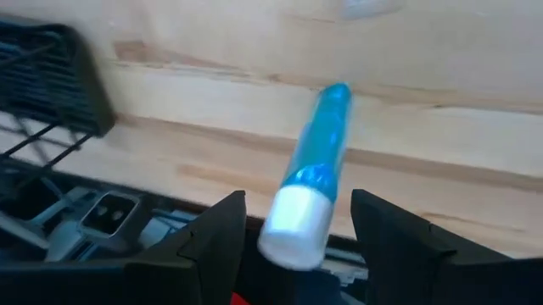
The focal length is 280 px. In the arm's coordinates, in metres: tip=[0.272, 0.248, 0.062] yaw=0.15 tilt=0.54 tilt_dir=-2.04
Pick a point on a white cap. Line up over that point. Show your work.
White cap: at (293, 240)
Where the gripper would land: (303, 198)
Error right in the image ≈ 0.003 m
Error up in the image ≈ 0.014 m (measured in the arm's xy plane; from this camera angle, the point appears below the landing spot)
Image right, in the arm's axes = (cos(yaw), sin(yaw)) = (cos(0.15), sin(0.15)) = (0.989, 0.149)
Image up, in the arm's axes = (-sin(yaw), cos(yaw)) = (-0.149, 0.989)
Move = error right · image right + error up · image up = 0.003 · (0.989, 0.149) + 0.014 · (-0.149, 0.989) = (0.001, 0.014) m
Goal = tip + move = (0.272, 0.248) + (0.001, 0.014) = (0.273, 0.262) m
Distance to move = √(0.001² + 0.014²) = 0.014 m
Already lined up (within 0.02 m)? 0.014 < 0.02, so yes
